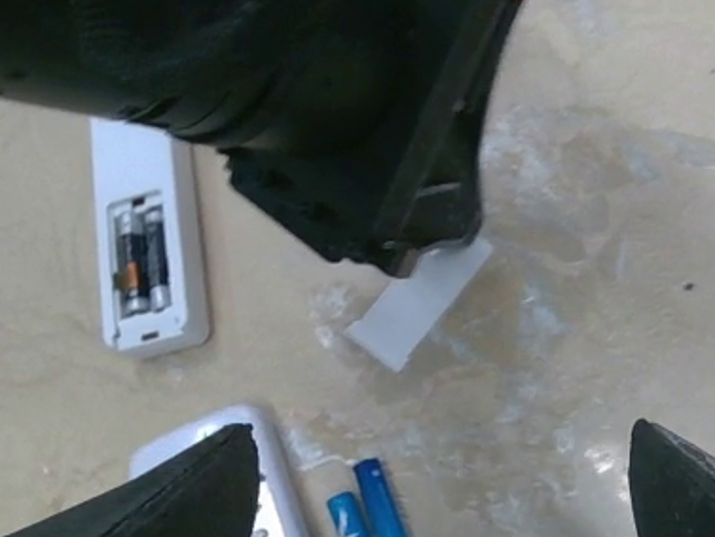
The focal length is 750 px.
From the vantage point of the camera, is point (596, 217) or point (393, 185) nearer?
point (393, 185)

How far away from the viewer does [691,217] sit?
271mm

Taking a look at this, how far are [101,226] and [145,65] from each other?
0.638ft

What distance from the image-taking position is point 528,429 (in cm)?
25.8

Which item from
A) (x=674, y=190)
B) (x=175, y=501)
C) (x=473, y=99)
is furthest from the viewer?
(x=674, y=190)

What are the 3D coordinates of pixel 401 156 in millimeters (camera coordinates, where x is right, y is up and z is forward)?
(11, 27, 183)

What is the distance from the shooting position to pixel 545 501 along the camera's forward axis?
24.7 cm

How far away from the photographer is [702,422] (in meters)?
0.243

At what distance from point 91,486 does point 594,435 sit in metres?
0.193

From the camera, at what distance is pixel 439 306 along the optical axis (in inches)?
11.20

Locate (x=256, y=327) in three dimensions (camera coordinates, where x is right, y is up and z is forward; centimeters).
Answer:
(-3.9, -2.4, 30.1)

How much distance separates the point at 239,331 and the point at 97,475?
3.08 inches

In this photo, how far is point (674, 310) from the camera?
10.23 inches

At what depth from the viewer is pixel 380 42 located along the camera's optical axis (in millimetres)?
172

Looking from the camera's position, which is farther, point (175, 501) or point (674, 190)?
point (674, 190)

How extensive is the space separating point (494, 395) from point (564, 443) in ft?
0.100

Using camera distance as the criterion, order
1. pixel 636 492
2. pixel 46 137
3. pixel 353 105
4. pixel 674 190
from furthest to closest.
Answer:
1. pixel 46 137
2. pixel 674 190
3. pixel 353 105
4. pixel 636 492

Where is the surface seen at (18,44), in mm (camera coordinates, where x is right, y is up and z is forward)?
(-51, 34, 124)

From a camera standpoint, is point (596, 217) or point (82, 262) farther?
point (82, 262)

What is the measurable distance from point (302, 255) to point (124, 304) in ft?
0.231

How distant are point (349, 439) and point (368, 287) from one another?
0.196 ft

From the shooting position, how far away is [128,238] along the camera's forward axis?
309mm

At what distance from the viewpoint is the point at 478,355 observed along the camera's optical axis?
0.273m
